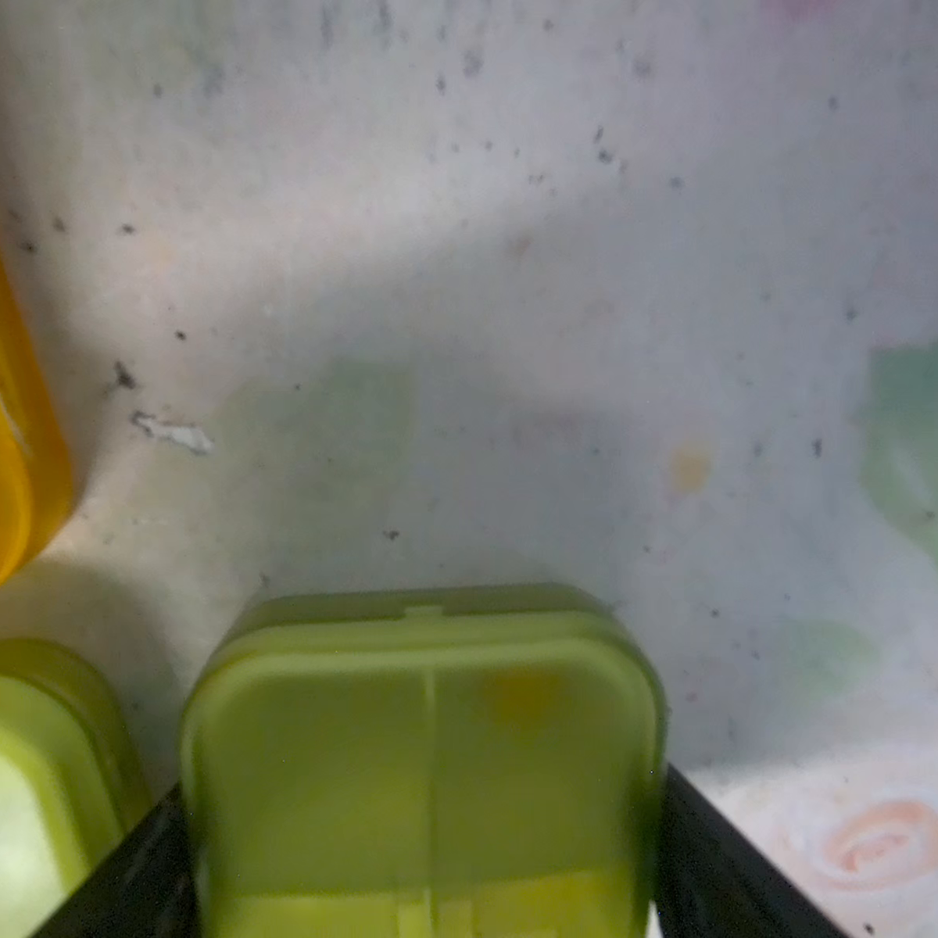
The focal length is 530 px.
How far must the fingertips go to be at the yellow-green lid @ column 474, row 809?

Around 24 mm.

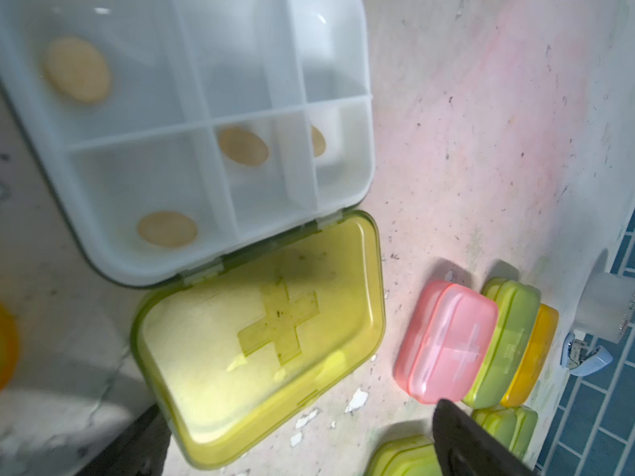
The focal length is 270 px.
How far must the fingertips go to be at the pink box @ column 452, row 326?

Around 108 mm.

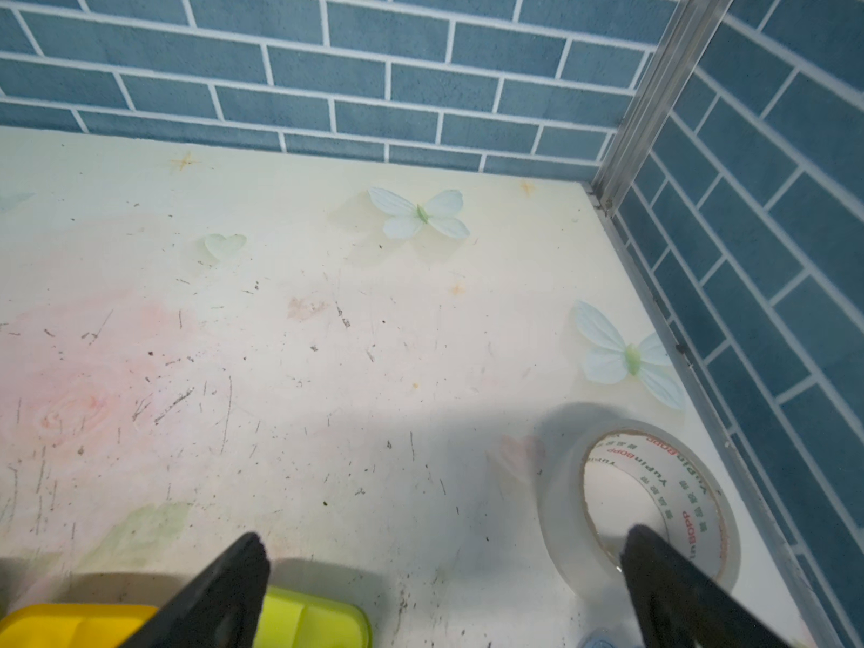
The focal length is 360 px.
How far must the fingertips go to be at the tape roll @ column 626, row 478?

Around 210 mm.

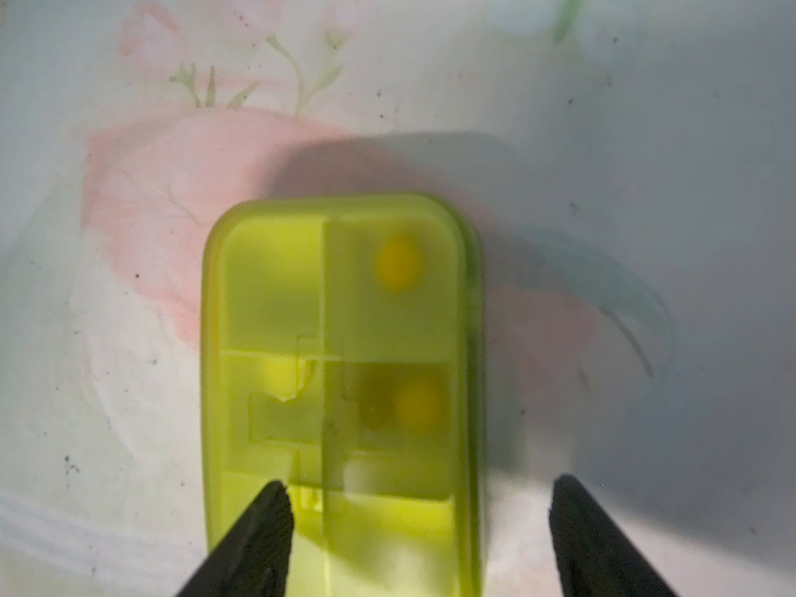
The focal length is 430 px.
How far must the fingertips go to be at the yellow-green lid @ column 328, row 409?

Around 26 mm.

